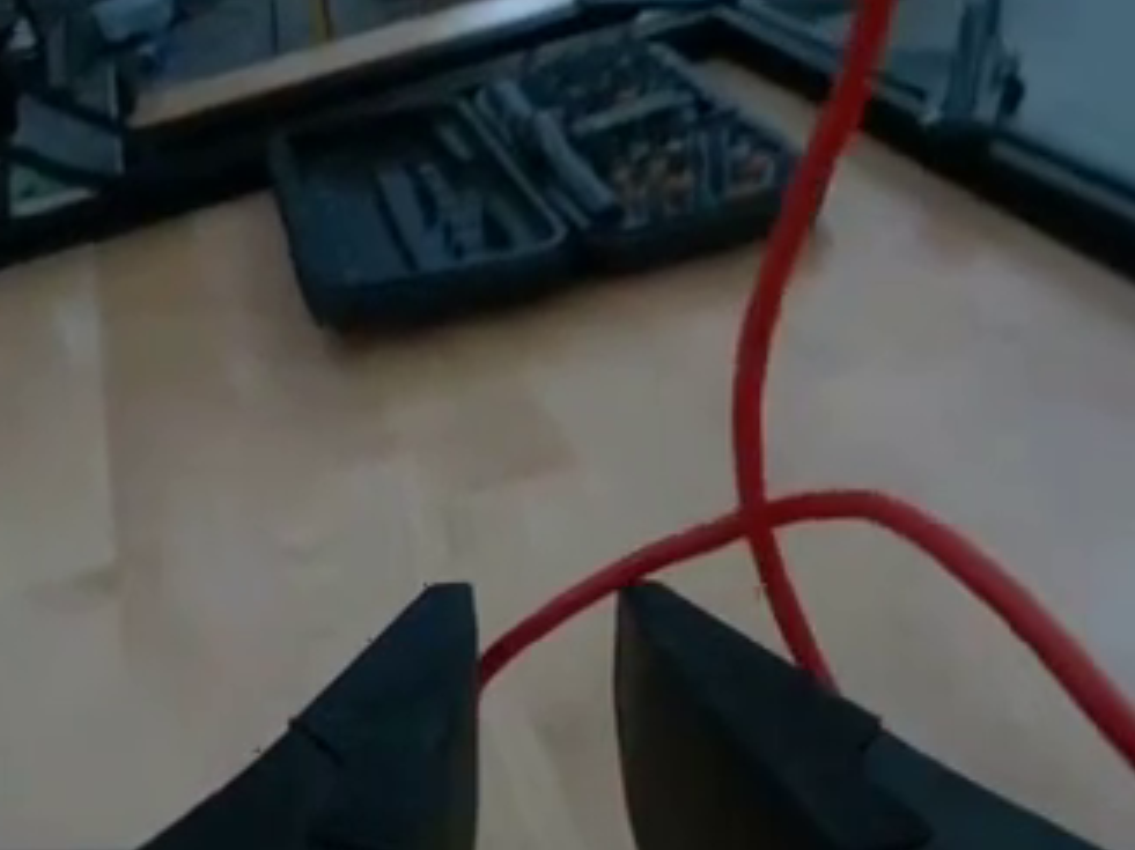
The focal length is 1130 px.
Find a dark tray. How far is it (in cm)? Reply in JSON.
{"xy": [414, 220], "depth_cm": 42.1}
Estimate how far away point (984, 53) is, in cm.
40.0
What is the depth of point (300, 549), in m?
0.301
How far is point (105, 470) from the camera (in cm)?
35.0
